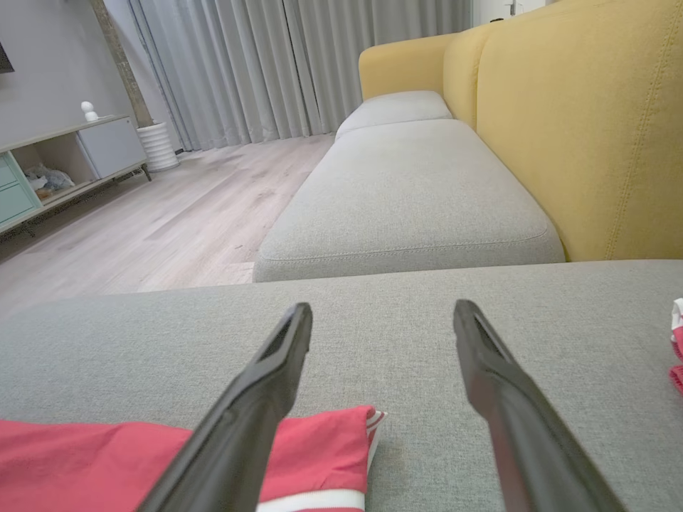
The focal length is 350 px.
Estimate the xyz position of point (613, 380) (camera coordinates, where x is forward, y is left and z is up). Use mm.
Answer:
(236, -206, -93)

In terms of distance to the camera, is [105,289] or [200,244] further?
[200,244]

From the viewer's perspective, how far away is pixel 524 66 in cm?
79.4

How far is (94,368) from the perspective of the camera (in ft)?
1.22

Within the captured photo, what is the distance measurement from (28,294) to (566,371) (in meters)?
1.92

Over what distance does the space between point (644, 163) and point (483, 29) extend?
53.10 inches

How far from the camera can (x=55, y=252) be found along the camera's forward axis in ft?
6.20

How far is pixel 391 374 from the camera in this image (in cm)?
28.0

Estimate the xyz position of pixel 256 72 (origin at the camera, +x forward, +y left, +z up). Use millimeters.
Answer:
(3502, 785, 1712)

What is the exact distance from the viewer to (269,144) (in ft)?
11.91

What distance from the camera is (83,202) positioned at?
2714mm

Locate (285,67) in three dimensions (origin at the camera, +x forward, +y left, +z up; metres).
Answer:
(3.448, 0.507, 1.742)

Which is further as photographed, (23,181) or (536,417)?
(23,181)

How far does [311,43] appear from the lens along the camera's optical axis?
130.94 inches

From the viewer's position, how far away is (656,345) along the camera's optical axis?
25.6cm

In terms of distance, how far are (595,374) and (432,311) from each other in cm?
15.0

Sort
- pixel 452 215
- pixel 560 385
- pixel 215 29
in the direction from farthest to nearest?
1. pixel 215 29
2. pixel 452 215
3. pixel 560 385

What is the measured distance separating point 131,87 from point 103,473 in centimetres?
351.2

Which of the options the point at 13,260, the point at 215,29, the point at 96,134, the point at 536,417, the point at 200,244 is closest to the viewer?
the point at 536,417

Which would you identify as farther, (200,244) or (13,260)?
(13,260)

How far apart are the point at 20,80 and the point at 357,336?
3.10 meters

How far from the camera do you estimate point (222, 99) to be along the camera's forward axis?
365.2 cm

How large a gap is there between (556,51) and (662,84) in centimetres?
29.0
